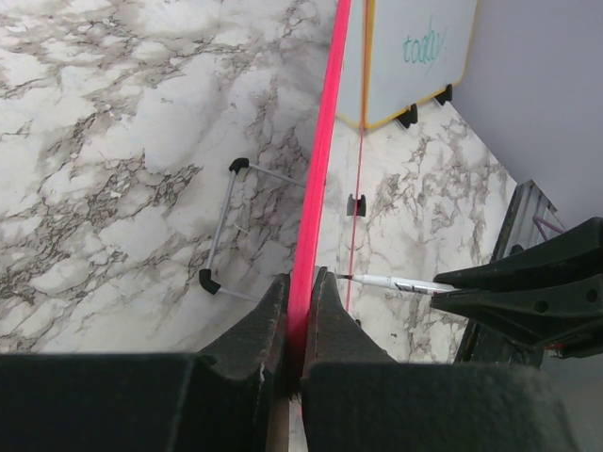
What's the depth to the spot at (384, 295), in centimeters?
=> 48.8cm
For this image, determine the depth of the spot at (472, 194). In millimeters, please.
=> 699mm
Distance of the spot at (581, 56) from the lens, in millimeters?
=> 670mm
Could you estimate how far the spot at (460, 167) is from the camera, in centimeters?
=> 71.4cm
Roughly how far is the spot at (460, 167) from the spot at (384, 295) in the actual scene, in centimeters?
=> 34.6cm
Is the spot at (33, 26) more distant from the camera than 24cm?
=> Yes
